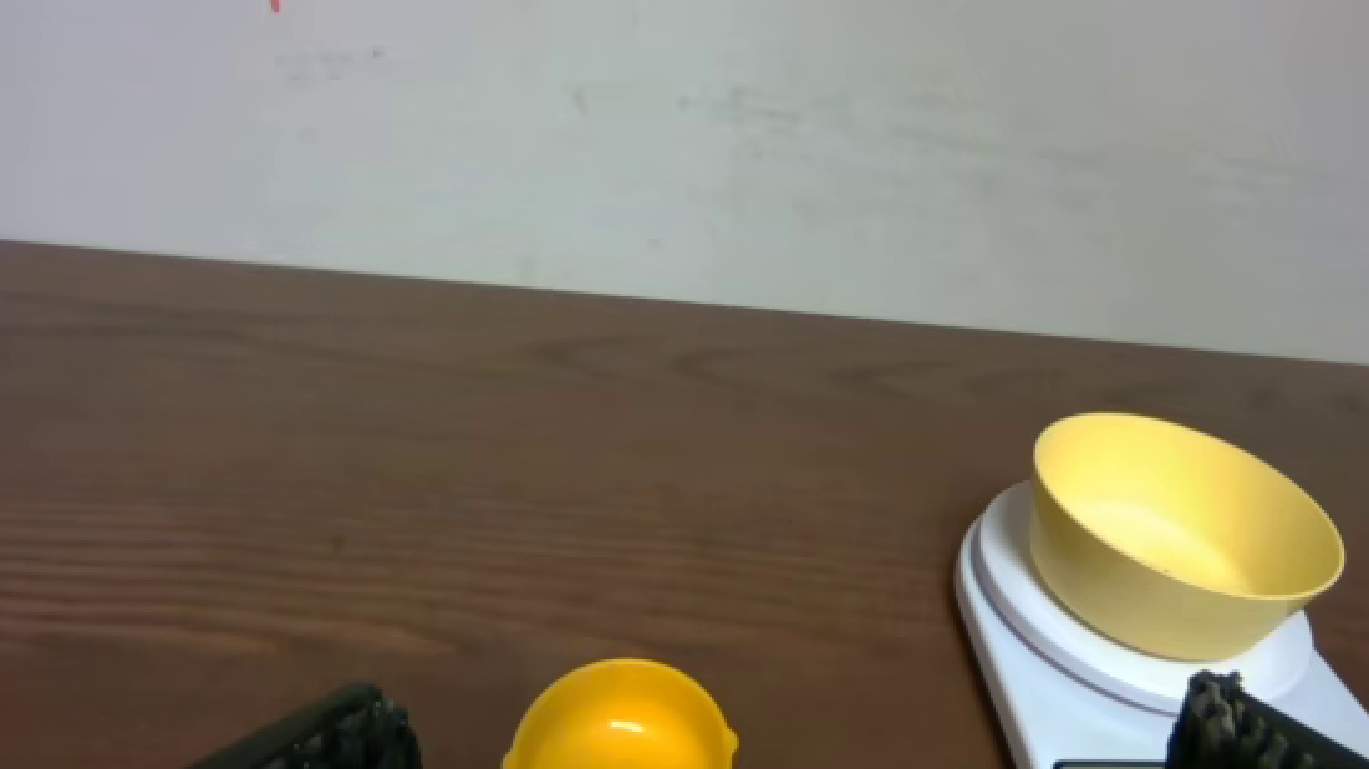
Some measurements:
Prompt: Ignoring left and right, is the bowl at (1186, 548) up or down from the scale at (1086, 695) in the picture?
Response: Up

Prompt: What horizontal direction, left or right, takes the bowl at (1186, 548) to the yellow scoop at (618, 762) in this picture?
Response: Left

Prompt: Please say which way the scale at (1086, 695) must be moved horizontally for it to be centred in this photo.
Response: Left

